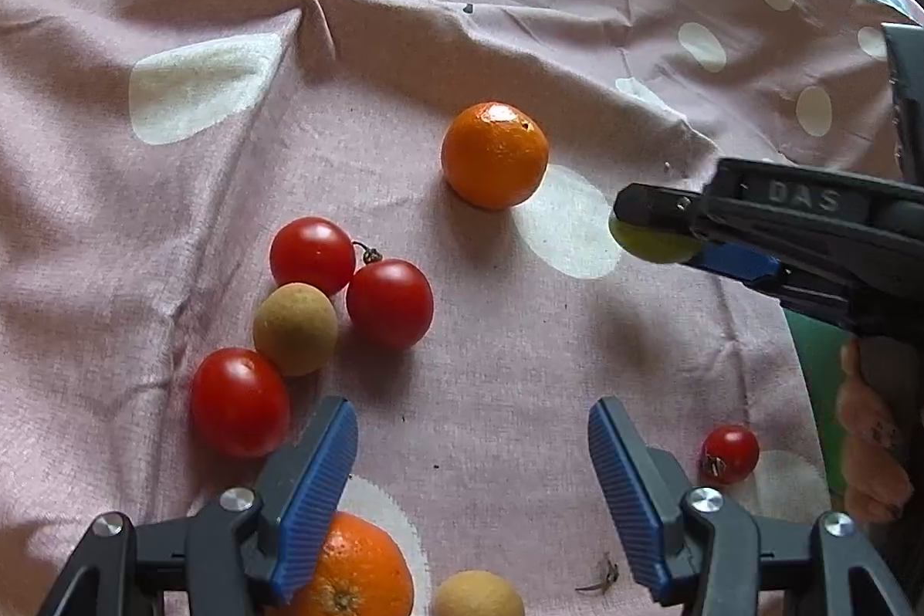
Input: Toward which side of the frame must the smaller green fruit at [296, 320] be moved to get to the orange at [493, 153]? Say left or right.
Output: right
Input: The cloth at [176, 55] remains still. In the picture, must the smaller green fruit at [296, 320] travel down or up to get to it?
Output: up
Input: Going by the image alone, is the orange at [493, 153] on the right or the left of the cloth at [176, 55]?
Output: right
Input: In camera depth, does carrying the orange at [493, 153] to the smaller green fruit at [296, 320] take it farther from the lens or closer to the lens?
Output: closer
